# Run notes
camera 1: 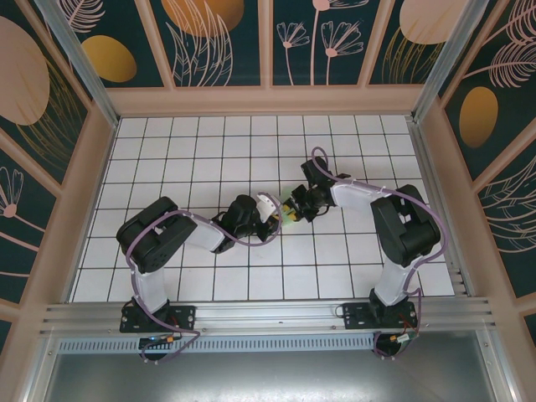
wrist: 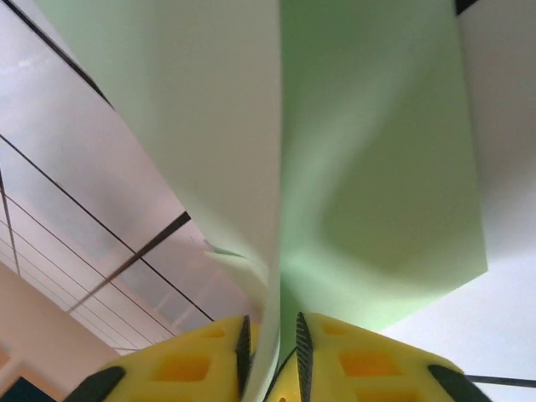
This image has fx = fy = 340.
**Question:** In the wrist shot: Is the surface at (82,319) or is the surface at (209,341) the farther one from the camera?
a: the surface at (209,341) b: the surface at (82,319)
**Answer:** b

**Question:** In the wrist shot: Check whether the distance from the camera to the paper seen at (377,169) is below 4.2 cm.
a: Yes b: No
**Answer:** b

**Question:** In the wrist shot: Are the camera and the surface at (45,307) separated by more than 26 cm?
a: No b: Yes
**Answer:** b

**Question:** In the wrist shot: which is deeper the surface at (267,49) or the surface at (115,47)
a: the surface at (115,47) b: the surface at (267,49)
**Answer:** a

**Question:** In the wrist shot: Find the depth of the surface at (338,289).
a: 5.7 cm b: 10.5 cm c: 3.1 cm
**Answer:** b

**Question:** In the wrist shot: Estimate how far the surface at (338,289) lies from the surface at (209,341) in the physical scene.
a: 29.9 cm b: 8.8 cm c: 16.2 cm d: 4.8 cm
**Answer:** d

